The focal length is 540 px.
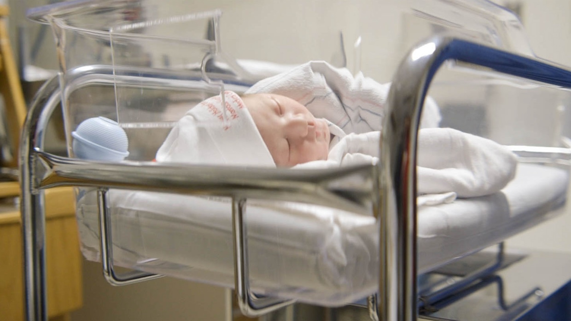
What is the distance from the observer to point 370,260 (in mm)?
426

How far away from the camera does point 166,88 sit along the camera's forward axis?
0.64m

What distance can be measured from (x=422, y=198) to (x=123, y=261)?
33 cm

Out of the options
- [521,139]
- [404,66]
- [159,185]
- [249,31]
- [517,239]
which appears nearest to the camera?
[404,66]

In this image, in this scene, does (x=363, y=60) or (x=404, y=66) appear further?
(x=363, y=60)

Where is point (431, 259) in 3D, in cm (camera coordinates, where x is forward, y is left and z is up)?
(51, -14, -9)

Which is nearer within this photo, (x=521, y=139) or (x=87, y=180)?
(x=87, y=180)

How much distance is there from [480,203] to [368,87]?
193 millimetres

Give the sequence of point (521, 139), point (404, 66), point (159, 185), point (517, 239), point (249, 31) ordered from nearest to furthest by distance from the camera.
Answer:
point (404, 66)
point (159, 185)
point (249, 31)
point (521, 139)
point (517, 239)

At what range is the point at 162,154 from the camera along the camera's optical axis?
1.90ft

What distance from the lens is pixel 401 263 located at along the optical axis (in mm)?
372

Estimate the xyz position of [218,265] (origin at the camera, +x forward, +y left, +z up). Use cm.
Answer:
(50, 6, -10)

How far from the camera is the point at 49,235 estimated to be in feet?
3.80

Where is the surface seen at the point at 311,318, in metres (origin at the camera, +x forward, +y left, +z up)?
(0.73, -0.04, -0.22)

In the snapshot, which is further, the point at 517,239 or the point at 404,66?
the point at 517,239

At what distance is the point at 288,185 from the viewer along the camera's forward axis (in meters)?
0.40

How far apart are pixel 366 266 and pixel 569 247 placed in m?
1.13

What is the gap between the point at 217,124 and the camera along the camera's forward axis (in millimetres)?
561

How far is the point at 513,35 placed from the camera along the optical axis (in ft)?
2.48

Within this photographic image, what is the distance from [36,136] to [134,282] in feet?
0.70

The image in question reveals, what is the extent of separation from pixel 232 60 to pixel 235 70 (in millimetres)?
34

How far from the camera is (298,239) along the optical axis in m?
0.42

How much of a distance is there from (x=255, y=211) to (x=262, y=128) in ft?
0.48
